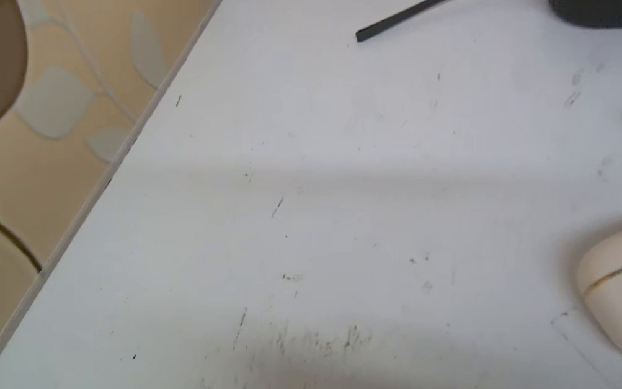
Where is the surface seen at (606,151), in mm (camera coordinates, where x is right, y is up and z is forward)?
(136, 19, 199)

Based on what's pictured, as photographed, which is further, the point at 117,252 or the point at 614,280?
the point at 117,252

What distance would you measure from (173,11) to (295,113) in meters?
0.239

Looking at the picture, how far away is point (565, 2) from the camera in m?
0.256

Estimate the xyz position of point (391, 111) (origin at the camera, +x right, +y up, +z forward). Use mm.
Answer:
(48, 46, 256)

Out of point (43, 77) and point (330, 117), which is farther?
point (43, 77)

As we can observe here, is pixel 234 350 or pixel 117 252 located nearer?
pixel 234 350

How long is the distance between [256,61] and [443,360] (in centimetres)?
26.1

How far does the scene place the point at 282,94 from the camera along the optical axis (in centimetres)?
30.1

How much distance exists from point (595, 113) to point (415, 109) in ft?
0.288

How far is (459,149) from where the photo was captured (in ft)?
0.735

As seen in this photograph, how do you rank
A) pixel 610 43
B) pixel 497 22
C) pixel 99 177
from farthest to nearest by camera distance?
pixel 99 177
pixel 497 22
pixel 610 43

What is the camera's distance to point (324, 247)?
0.212m

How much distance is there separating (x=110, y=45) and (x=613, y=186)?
1.239ft

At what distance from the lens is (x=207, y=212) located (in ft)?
0.830

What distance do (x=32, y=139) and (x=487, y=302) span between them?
0.316 meters

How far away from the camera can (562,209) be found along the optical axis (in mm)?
188

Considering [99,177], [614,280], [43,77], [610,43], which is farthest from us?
[99,177]

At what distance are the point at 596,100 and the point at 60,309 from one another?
1.045ft

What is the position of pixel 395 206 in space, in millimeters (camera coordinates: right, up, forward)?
(42, -6, 213)

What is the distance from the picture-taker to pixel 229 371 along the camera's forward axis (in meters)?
0.186

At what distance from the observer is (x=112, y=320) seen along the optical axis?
0.226 m

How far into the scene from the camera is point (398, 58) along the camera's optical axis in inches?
11.23
